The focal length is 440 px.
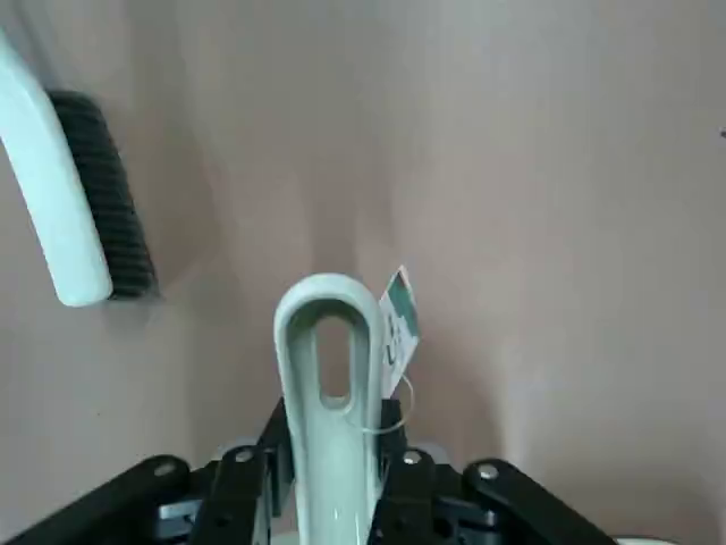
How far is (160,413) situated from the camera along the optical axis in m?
0.353

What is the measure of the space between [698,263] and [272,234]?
0.932ft

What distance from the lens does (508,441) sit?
321mm

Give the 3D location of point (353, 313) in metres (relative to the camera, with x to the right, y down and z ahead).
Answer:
(-0.004, 0.011, 0.134)

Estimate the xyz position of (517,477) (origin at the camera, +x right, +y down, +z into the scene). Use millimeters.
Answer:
(35, 45, 100)

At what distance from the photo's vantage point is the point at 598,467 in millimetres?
316

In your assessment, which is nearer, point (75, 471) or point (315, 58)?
point (315, 58)

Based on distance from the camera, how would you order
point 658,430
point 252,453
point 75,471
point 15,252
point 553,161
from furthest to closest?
point 75,471 > point 15,252 > point 658,430 > point 553,161 > point 252,453

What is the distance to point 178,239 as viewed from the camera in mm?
324

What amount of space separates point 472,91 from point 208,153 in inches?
7.25

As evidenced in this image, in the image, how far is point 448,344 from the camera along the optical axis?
1.026 ft

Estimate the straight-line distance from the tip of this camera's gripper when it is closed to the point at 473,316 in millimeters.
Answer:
174

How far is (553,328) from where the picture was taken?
302mm

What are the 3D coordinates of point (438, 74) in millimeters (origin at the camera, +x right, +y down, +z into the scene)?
(47, -131, 281)

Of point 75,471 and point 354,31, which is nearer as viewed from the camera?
point 354,31

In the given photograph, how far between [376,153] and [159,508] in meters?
0.245

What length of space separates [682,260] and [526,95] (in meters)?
0.147

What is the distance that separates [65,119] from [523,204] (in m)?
0.307

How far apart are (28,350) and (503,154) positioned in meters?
0.398

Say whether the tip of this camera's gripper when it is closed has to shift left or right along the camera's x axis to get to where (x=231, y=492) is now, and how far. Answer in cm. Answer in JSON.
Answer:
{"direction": "left", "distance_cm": 2.0}

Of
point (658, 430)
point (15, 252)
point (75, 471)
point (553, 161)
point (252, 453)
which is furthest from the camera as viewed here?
point (75, 471)

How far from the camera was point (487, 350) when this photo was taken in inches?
12.20

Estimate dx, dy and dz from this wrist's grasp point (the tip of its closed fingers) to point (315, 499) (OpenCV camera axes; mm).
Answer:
(-9, 28, 0)

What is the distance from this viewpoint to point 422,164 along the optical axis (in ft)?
0.958

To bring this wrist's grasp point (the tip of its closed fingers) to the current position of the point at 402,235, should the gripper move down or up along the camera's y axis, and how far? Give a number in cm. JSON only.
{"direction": "up", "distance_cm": 8.0}

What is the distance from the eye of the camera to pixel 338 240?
30.8cm

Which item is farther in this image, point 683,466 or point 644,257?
point 683,466
